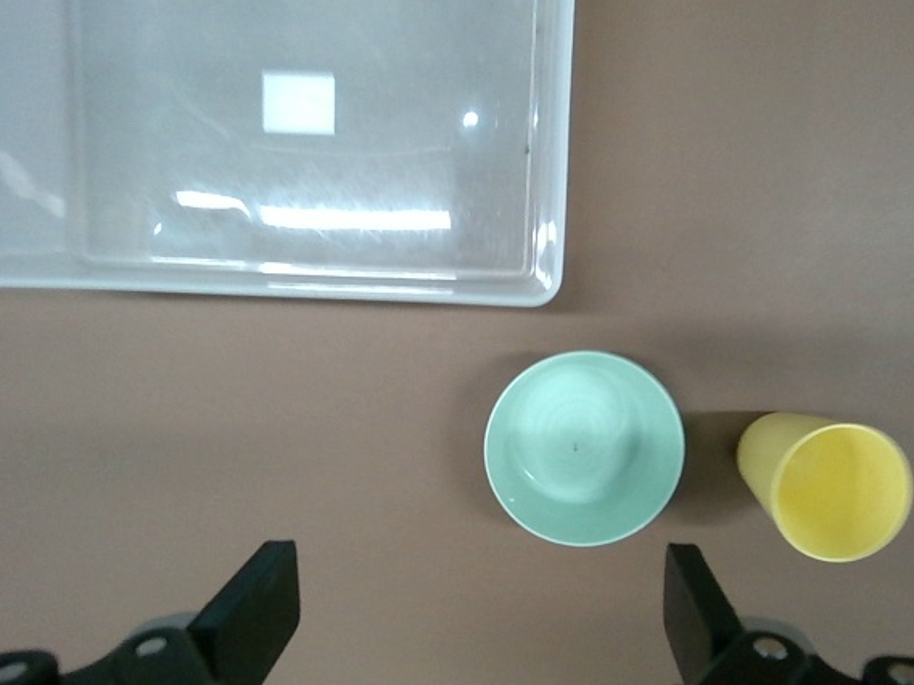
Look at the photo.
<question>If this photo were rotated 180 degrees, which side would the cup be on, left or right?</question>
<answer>left</answer>
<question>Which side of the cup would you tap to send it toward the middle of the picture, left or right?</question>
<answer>right</answer>
